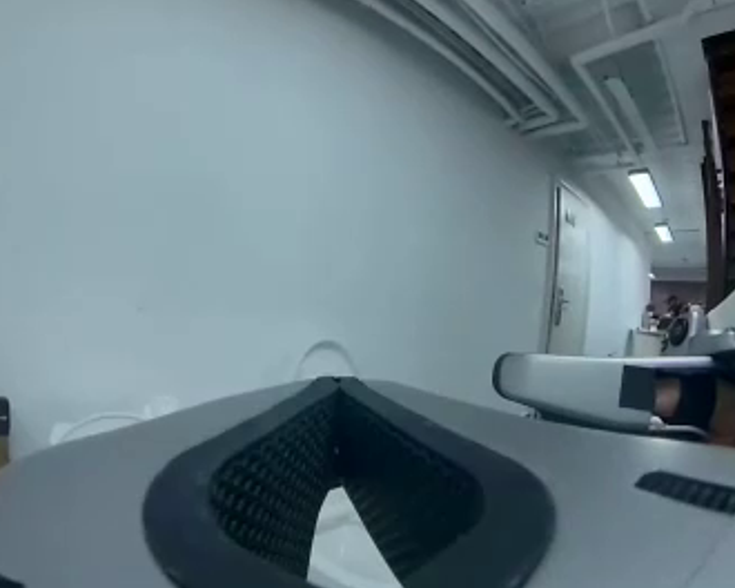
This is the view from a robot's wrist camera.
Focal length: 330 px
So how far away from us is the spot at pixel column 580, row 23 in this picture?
around 138 cm
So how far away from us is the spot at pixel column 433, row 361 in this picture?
around 184 cm
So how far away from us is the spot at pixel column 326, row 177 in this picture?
around 130 cm
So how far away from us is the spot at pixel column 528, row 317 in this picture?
around 249 cm
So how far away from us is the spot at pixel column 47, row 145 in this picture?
around 68 cm
